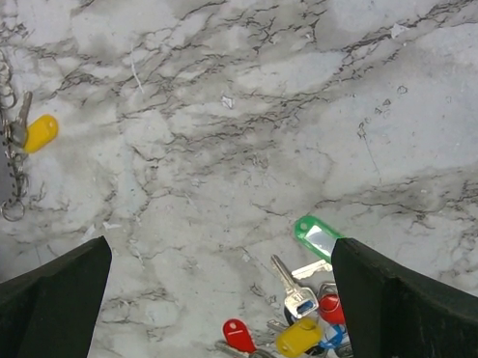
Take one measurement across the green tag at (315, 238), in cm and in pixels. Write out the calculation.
Real size ≈ 2.3 cm
Edges: (309, 248), (326, 224)
Size in the image = sqrt((326 - 309)^2 + (248 - 224)^2) = 29 px
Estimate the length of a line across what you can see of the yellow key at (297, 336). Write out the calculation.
Real size ≈ 2.2 cm
Edges: (290, 326), (306, 349)
Size in the image = sqrt((306 - 290)^2 + (349 - 326)^2) = 28 px
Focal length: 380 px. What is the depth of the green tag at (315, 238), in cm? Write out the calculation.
Depth = focal length * real size / size in the image = 380 * 2.3 / 29 = 30.1 cm
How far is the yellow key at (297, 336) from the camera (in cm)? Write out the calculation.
Depth = focal length * real size / size in the image = 380 * 2.2 / 28 = 29.9 cm
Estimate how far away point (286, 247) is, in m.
0.296
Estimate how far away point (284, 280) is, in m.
0.301
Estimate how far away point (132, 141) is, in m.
0.318
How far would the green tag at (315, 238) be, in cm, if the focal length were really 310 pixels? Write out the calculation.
Depth = focal length * real size / size in the image = 310 * 2.3 / 29 = 24.6 cm
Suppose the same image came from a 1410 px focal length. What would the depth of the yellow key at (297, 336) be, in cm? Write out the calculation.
Depth = focal length * real size / size in the image = 1410 * 2.2 / 28 = 110.8 cm
